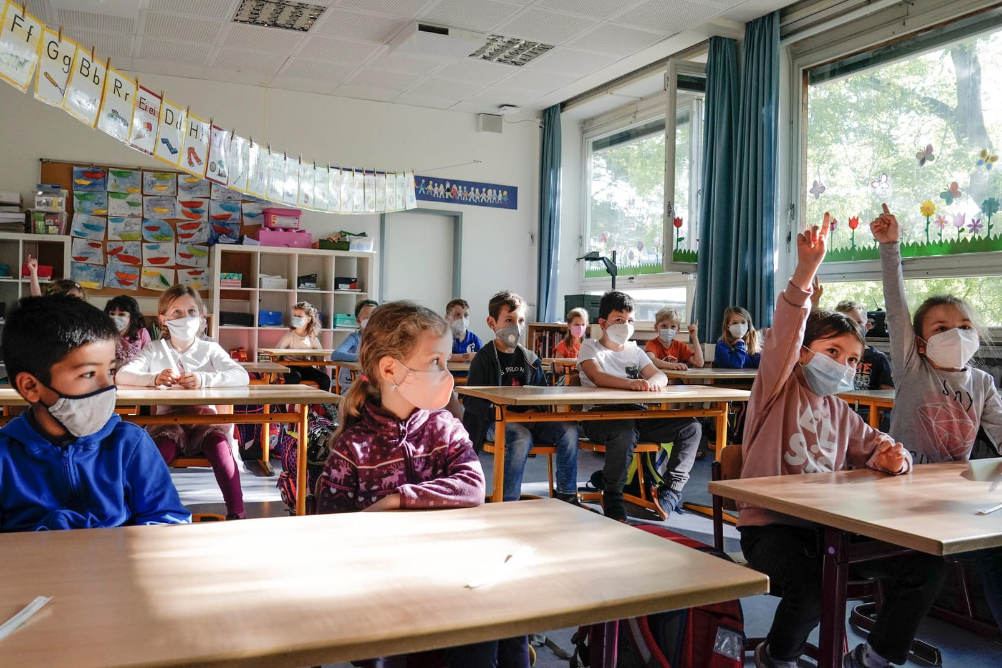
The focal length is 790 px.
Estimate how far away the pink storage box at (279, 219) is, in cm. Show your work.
Edge pixels: (262, 212), (301, 214)
True size ≈ 37.5 cm
Apparent size = √((301 − 262)² + (214 − 212)²) = 39 px
Depth = focal length × true size / apparent size = 790 × 37.5 / 39 = 759.6 cm
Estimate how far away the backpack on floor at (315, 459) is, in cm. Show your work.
Edge pixels: (319, 405), (290, 513)
True size ≈ 41.8 cm
Apparent size = √((319 − 290)² + (513 − 405)²) = 112 px
Depth = focal length × true size / apparent size = 790 × 41.8 / 112 = 294.8 cm
